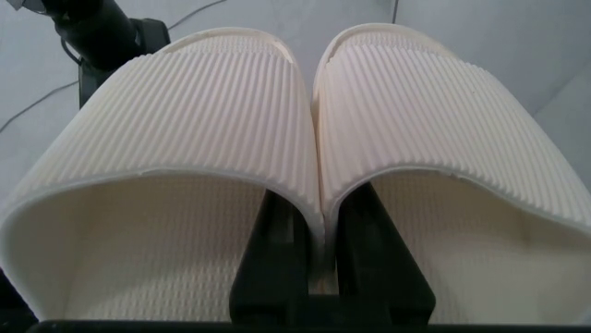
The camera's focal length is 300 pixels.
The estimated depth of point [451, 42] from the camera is 0.387 m.
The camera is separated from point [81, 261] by 0.119 m.
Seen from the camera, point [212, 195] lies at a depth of 0.123 m.
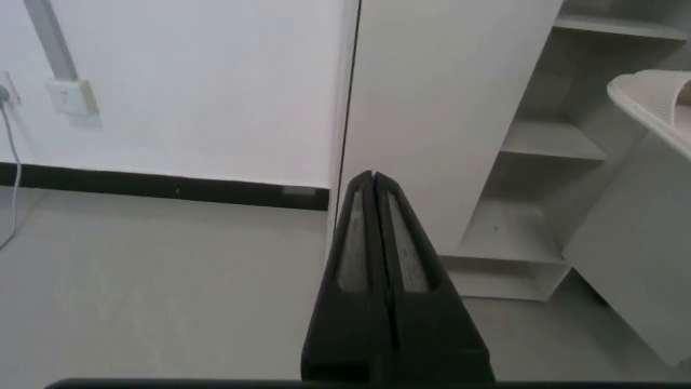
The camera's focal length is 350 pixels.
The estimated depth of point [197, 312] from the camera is 0.741 m.
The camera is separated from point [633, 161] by 0.617 m.
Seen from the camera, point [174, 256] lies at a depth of 0.837 m.
